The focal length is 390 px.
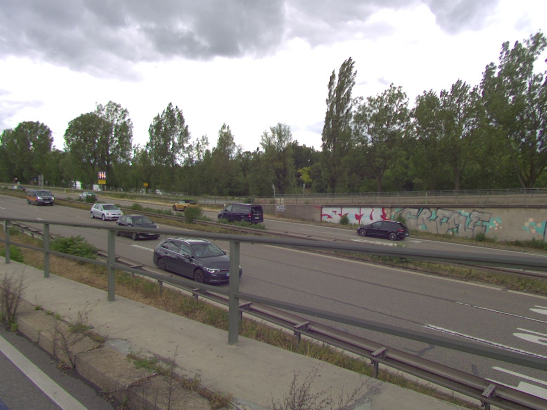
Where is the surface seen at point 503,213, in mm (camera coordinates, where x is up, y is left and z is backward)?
(-665, -17707, -29433)

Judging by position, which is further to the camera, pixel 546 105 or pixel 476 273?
pixel 546 105

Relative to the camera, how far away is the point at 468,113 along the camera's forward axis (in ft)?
122

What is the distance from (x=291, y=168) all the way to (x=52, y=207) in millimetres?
38659

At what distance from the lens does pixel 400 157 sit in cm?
4134

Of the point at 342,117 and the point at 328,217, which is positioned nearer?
the point at 328,217

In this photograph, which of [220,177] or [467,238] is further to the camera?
[220,177]

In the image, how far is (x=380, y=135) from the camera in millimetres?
42816

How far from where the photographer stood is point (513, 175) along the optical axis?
4416 cm

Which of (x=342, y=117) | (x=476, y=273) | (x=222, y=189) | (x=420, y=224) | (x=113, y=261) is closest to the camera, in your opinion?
(x=113, y=261)

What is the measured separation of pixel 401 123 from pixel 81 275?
128 ft

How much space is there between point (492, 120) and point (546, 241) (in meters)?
14.2

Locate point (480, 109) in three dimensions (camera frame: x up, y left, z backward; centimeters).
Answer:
(855, -1900, -3489)

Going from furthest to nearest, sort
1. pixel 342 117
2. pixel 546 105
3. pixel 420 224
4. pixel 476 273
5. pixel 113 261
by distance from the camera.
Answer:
1. pixel 342 117
2. pixel 546 105
3. pixel 420 224
4. pixel 476 273
5. pixel 113 261

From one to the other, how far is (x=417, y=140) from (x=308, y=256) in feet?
83.9

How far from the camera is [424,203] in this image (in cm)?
3982

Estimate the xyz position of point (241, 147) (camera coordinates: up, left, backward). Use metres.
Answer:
(10.63, 6.05, -74.28)

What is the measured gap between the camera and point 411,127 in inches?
1688

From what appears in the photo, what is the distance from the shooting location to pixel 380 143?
43650mm

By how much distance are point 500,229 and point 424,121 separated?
13.3 metres

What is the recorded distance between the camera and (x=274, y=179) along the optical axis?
63060mm

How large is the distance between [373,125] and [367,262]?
28.2 meters

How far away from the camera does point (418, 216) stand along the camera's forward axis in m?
34.1
